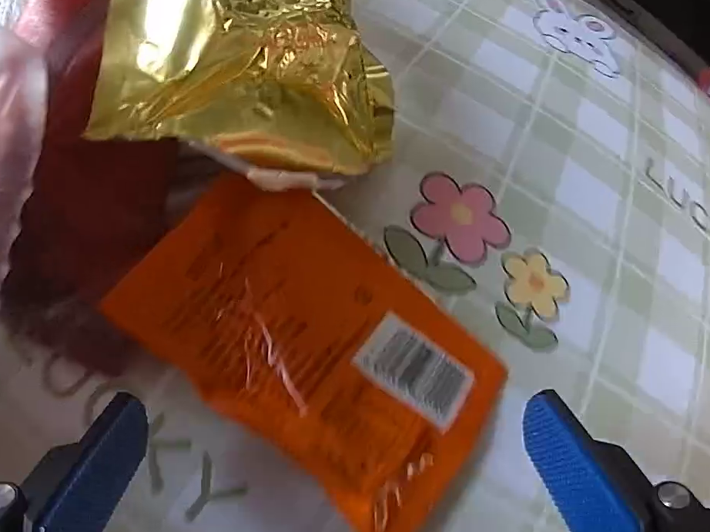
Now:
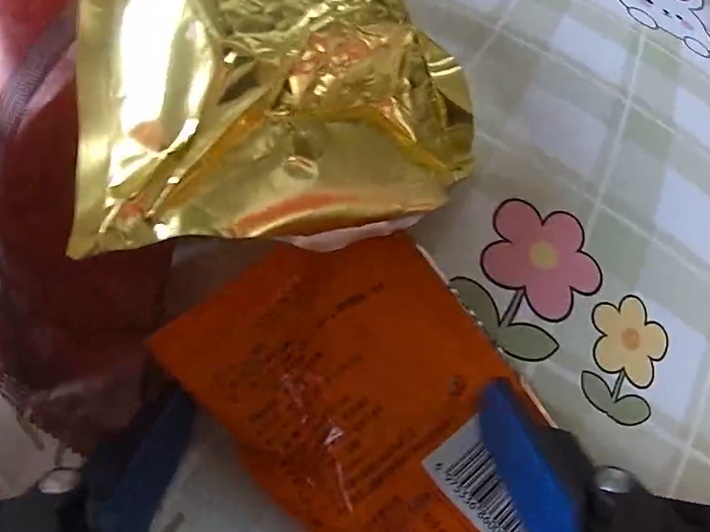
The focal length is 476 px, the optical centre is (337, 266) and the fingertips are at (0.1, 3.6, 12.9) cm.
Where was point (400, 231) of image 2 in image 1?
[322, 191]
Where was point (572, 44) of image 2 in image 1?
[490, 61]
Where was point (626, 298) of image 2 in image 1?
[531, 252]
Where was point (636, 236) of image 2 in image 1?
[538, 207]
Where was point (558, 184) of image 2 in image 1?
[473, 164]
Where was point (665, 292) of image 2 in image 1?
[563, 250]
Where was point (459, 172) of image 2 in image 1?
[377, 155]
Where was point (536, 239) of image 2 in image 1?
[455, 203]
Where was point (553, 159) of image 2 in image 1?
[469, 146]
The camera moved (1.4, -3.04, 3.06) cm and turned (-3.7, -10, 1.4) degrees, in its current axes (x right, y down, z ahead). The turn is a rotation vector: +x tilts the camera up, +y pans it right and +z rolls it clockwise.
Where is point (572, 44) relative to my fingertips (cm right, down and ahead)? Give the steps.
Same point in image 1: (490, 61)
Lens distortion: too large to triangulate
Estimated depth ≈ 18.2 cm
Right of the camera ≈ 10.8 cm
Down from the camera ≈ -10.2 cm
From the fingertips = (right, down, depth) - fingertips = (10.8, -10.2, 18.2) - (0.1, 3.6, 12.9) = (10.7, -13.8, 5.3) cm
Between the fingers? no
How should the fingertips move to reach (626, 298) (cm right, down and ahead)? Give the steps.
Same point in image 1: (531, 252)
Lens distortion: too large to triangulate
Estimated depth ≈ 13.6 cm
Right of the camera ≈ 9.6 cm
Down from the camera ≈ 1.1 cm
From the fingertips = (right, down, depth) - fingertips = (9.6, 1.1, 13.6) - (0.1, 3.6, 12.9) = (9.5, -2.5, 0.7) cm
Between the fingers? no
